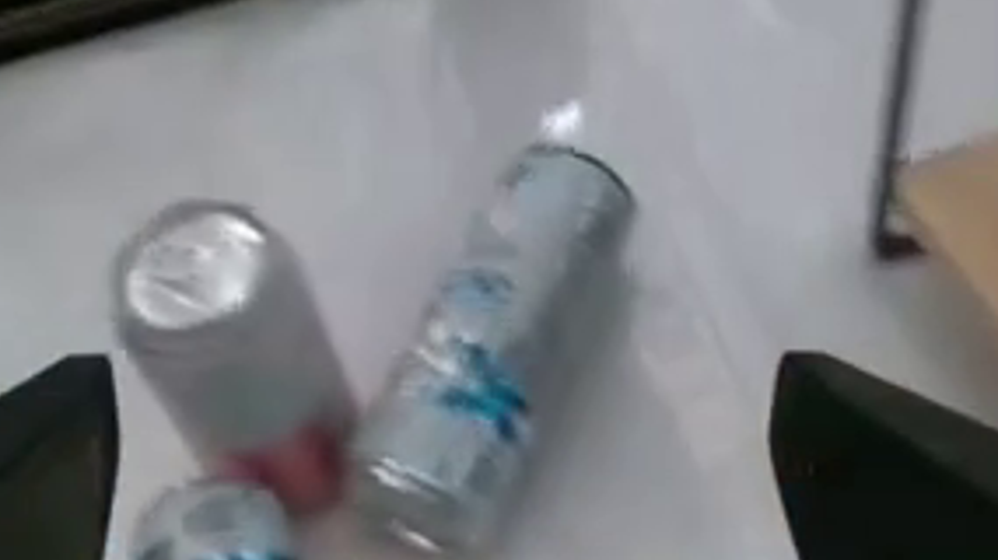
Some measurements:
the silver can at <222, 330> width across:
58 mm
